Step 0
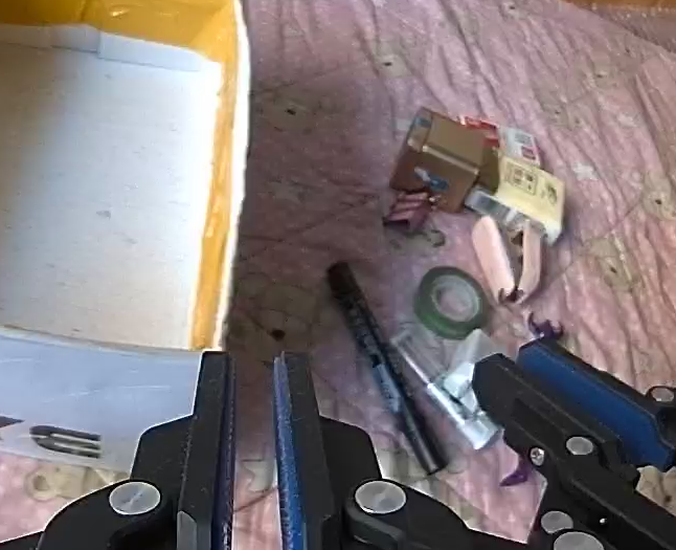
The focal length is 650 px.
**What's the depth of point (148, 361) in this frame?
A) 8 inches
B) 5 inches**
A

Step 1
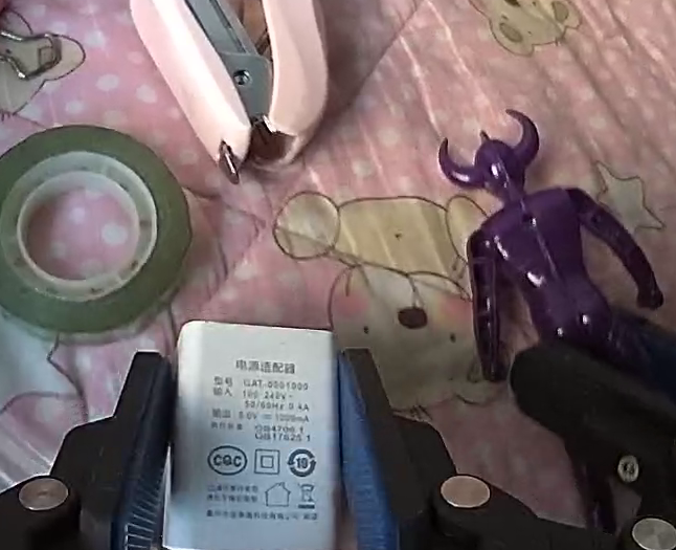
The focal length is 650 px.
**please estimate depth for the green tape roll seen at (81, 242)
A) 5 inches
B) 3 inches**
A

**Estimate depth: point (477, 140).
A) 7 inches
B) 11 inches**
A

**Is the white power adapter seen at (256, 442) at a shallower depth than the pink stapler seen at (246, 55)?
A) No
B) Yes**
B

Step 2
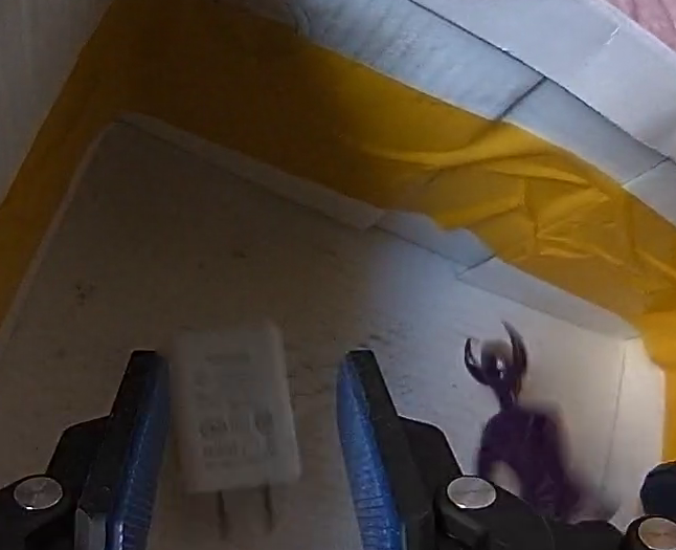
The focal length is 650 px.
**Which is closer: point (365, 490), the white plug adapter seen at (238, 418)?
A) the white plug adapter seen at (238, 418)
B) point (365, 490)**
B

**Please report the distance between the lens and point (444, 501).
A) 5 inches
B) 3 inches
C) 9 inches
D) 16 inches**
B

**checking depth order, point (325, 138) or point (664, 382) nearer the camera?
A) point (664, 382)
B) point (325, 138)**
B

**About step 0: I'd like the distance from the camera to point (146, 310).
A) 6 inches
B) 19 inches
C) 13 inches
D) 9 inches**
C

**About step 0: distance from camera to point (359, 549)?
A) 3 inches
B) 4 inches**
A

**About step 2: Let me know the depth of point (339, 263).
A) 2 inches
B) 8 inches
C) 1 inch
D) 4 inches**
B

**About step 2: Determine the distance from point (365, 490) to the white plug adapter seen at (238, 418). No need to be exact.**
3 inches

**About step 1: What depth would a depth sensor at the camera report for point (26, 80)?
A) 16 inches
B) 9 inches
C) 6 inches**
C

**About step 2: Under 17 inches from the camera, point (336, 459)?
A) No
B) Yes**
B

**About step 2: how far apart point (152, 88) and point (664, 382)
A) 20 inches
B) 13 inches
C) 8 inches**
C

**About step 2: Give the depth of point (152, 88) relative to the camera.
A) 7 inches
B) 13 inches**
A

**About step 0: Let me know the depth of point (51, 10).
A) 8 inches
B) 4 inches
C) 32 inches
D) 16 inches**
D

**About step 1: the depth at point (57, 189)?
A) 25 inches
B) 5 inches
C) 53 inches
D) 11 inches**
B

